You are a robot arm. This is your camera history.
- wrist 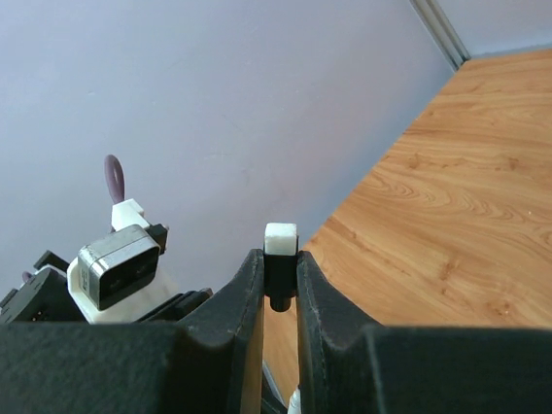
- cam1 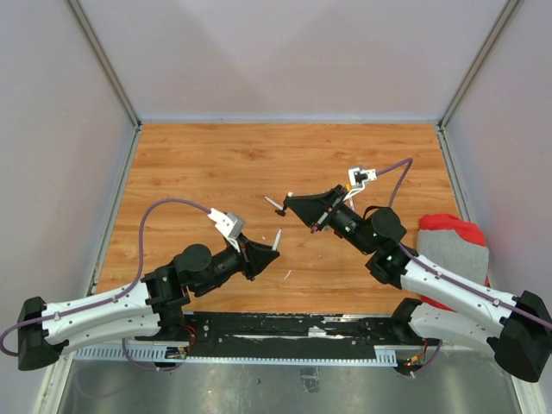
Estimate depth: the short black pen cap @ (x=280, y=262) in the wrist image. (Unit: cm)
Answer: 13.8 cm
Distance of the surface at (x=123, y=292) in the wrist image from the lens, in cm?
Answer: 23.5 cm
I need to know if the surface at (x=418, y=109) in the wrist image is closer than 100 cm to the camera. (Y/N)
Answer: Y
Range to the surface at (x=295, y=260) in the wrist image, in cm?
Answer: 13.7 cm
